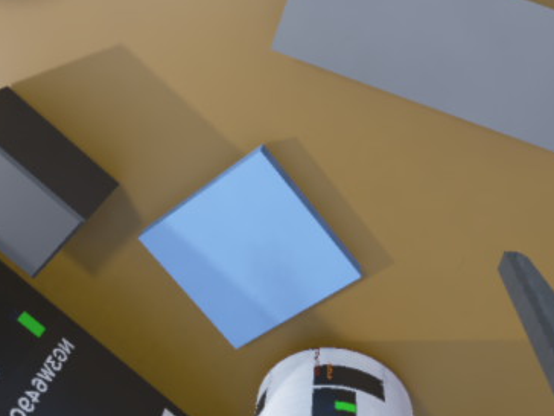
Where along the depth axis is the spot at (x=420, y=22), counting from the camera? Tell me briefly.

19.9cm, roughly.

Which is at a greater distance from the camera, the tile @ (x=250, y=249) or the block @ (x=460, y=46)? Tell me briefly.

The tile, by depth.

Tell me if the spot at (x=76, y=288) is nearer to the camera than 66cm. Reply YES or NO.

YES

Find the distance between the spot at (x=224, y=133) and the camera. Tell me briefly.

The camera is 24.7cm from the spot at (x=224, y=133).

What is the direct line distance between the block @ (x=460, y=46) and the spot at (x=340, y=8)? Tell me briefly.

approx 4.3cm

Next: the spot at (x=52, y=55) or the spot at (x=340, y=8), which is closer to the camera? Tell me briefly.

The spot at (x=340, y=8) is closer.

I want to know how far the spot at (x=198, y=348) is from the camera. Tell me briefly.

Its depth is about 29.5cm.

